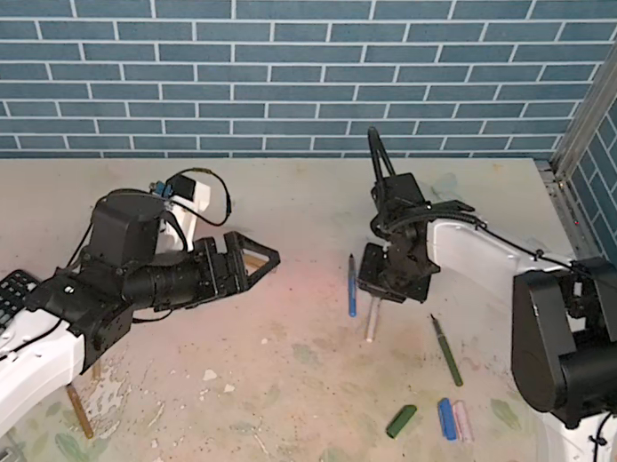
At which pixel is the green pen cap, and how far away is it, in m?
(408, 412), 0.923 m
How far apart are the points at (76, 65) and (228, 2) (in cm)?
28.0
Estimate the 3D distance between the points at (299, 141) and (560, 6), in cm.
47.6
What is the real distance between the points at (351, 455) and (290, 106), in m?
0.594
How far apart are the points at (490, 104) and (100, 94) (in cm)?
69.1
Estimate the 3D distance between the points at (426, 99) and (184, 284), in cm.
67.8
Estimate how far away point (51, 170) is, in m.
1.232
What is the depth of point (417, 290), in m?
0.943
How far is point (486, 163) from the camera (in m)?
1.249
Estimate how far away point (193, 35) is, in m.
1.055
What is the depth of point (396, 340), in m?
0.997
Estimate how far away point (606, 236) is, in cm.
115.4
